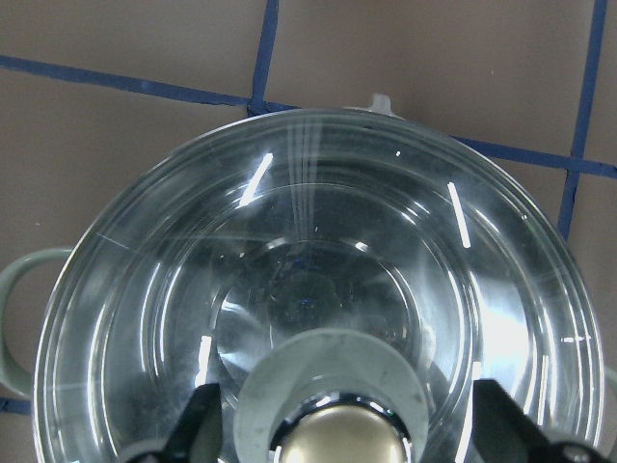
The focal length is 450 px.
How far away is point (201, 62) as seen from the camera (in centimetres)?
31.4

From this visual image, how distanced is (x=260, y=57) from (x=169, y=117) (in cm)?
7.7

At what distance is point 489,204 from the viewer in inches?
7.92

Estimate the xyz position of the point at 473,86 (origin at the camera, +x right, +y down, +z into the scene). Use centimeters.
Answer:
(11.8, -10.5, 32.5)

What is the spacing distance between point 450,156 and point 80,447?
0.652ft

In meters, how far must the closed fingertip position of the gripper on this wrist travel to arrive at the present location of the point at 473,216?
0.104

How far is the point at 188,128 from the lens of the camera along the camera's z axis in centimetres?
31.5

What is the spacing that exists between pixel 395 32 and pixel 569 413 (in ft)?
0.856

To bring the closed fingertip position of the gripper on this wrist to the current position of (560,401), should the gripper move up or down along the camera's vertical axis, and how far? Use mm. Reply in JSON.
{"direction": "down", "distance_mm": 20}

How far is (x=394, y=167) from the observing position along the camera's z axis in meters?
0.206

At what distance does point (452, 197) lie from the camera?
0.684 ft

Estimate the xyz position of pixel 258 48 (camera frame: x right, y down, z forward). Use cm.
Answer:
(-3.6, -12.9, 31.6)

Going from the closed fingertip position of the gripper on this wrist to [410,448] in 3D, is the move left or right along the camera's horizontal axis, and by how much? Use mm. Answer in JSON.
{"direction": "right", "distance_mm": 18}

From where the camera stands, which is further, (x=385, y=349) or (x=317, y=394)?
(x=385, y=349)

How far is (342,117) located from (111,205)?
101 mm

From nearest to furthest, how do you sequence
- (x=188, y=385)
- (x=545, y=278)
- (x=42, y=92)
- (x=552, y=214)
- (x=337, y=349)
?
(x=337, y=349), (x=545, y=278), (x=188, y=385), (x=42, y=92), (x=552, y=214)

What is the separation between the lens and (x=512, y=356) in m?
0.225

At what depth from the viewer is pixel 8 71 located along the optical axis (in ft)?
1.007

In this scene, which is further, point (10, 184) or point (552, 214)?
point (552, 214)

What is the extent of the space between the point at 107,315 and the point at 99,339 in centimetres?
1.0

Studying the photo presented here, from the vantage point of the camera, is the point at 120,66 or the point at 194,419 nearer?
the point at 194,419

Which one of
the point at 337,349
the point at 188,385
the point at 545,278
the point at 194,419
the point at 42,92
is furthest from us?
the point at 42,92

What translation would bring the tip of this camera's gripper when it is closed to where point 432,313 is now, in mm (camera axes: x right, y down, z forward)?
(62, -8, 111)

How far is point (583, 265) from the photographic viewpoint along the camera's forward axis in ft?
1.095

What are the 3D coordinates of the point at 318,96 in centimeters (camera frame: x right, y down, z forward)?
(0.6, -9.6, 31.9)

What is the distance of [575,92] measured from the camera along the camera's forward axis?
33.0 centimetres

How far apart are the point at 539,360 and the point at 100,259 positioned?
0.202 meters
